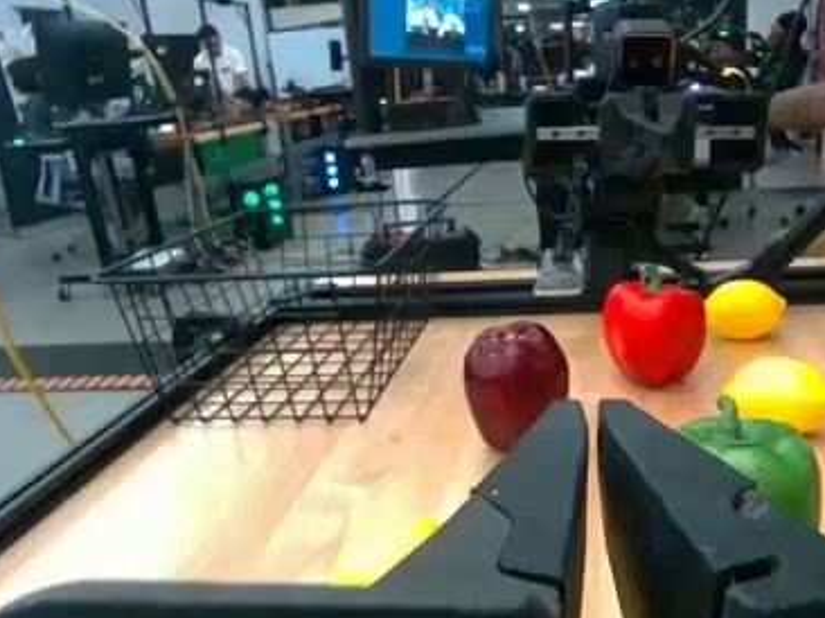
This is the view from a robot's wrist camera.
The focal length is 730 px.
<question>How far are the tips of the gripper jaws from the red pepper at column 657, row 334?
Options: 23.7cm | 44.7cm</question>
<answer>44.7cm</answer>
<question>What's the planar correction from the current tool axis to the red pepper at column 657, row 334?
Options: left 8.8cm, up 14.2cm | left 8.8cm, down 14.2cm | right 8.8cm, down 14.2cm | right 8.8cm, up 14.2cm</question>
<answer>right 8.8cm, down 14.2cm</answer>
